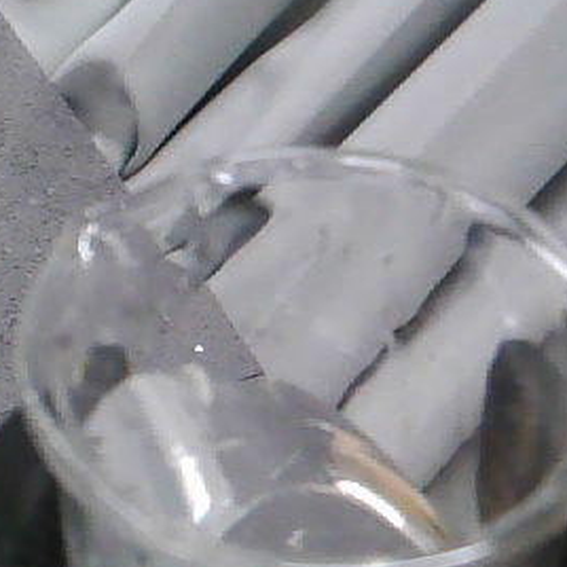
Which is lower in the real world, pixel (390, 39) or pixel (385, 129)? pixel (385, 129)
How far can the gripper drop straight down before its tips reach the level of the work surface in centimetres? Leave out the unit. 25.2
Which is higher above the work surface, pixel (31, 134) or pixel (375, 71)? pixel (375, 71)
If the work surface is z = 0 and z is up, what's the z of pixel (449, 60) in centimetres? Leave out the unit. 21.5
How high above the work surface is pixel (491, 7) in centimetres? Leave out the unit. 25.1
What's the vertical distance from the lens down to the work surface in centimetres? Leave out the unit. 30.8
